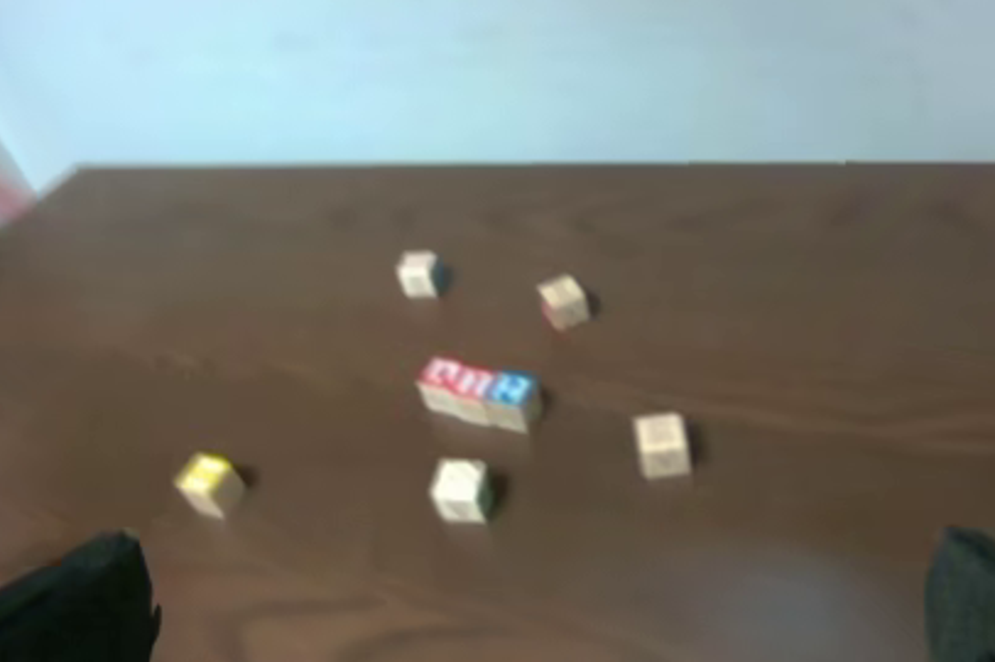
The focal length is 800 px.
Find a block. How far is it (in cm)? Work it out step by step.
Position in the image: (207, 481)
Endpoints: (188, 463), (232, 506)
Size in pixels = sqrt((232 - 188)**2 + (506 - 463)**2) = 62 px
Real size ~ 4.6 cm
Distance = focal length * real size / size in pixels = 800 * 4.6 / 62 = 59.4 cm
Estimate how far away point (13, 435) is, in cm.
72.2
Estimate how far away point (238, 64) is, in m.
1.003
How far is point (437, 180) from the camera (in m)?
0.920
